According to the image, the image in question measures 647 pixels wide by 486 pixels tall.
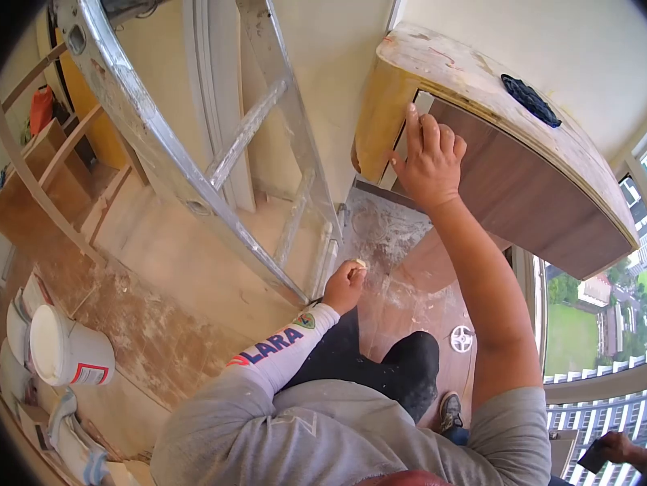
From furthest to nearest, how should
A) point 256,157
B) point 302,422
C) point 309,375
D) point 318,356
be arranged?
point 256,157 > point 318,356 > point 309,375 > point 302,422

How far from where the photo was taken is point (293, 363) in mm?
430

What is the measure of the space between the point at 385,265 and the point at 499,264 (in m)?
0.77

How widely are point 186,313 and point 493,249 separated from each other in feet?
3.32

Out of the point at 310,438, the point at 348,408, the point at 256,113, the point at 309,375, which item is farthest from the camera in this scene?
the point at 309,375

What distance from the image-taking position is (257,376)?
0.35 m

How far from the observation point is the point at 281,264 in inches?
21.21

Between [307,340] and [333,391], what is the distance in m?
0.12

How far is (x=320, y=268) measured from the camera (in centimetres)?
81.6

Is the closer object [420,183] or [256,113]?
[420,183]

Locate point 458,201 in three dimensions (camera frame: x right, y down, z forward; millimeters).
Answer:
(202, -64, 332)

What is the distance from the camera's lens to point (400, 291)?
0.98 metres

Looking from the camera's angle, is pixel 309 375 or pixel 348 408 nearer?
pixel 348 408

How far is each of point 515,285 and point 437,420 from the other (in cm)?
82.0

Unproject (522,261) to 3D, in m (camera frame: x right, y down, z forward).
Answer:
(0.960, 0.089, 0.916)

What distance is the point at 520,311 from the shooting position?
23.4 centimetres

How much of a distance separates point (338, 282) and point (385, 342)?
0.50m

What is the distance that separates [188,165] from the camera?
9.46 inches

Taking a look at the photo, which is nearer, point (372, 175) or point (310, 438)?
point (310, 438)

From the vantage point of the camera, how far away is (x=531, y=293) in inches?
31.45

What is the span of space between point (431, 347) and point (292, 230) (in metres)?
0.50

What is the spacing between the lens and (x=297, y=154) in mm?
610

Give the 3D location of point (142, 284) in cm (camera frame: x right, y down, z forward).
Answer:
(-80.6, 17.7, 87.4)
